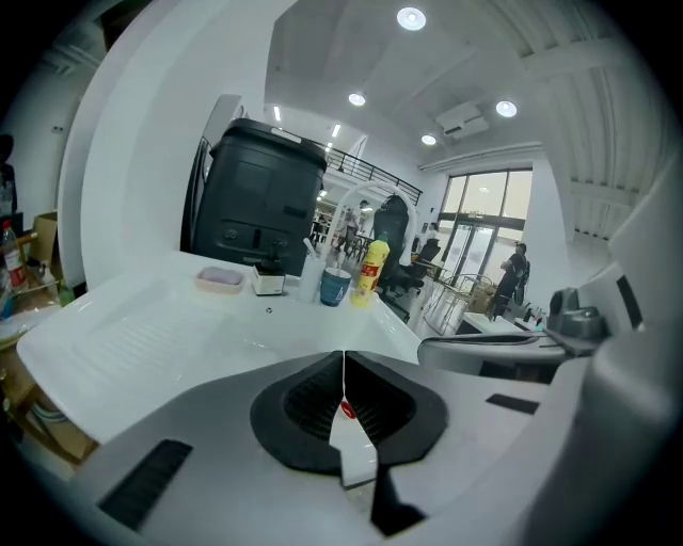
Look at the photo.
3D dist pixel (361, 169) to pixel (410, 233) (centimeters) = 624
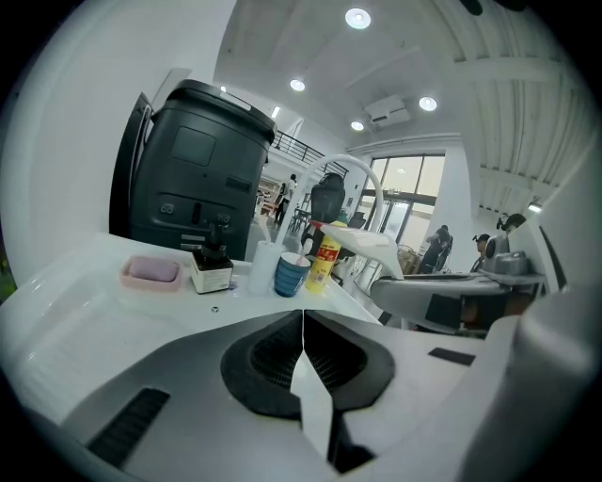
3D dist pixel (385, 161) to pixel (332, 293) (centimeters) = 698
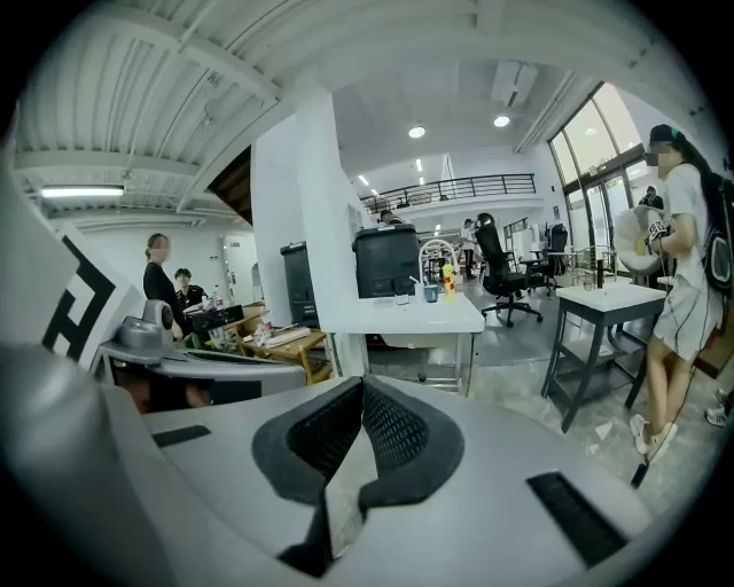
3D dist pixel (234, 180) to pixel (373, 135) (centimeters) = 435
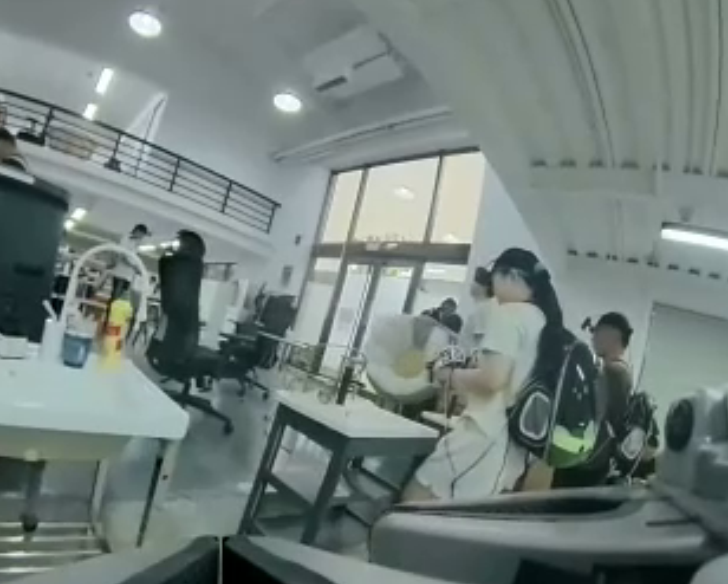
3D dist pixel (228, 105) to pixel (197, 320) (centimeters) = 602
